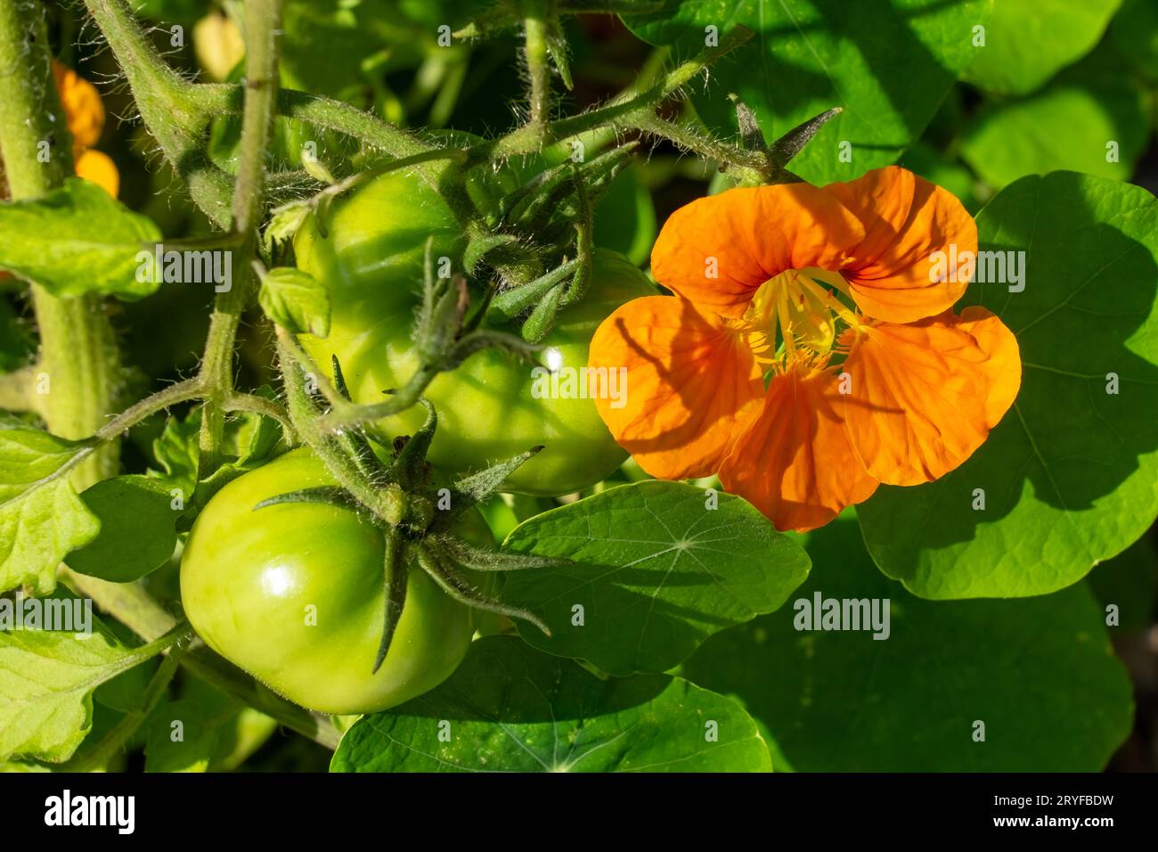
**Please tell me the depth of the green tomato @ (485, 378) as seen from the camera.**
20.8 cm

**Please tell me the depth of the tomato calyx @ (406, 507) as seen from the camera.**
19.6 cm

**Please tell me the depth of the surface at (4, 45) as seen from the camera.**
23.3 cm

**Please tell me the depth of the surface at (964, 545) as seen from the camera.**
24.6 cm

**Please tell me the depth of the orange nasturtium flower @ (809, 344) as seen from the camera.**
23.3 cm

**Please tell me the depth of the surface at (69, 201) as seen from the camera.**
18.2 cm

